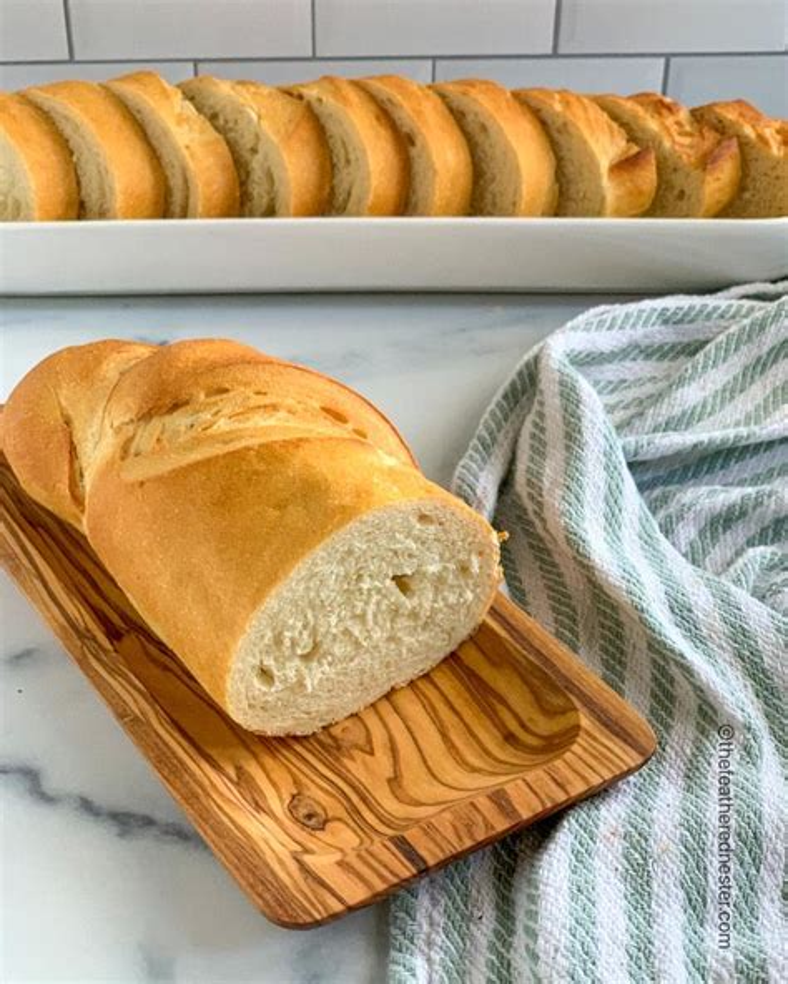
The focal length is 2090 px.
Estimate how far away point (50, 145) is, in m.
0.843
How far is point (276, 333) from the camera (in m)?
0.840
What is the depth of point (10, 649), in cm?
67.5
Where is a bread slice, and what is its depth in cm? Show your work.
Position in the image: (268, 145)
Edge pixels: (203, 75), (323, 211)
Apparent span = sqrt((323 - 203)**2 + (211 - 75)**2) = 181 px
Real span ~ 7.5 cm
Depth = focal length * real span / apparent span = 2090 * 7.5 / 181 = 86.6 cm
